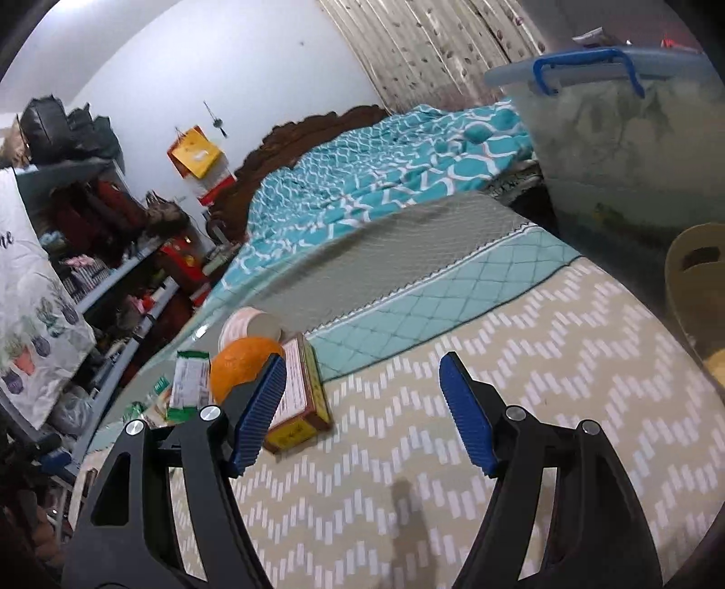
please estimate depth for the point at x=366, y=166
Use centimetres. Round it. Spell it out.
One hundred twenty-three centimetres

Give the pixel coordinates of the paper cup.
x=249, y=324

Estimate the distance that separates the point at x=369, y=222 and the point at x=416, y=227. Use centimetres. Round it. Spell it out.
Nine centimetres

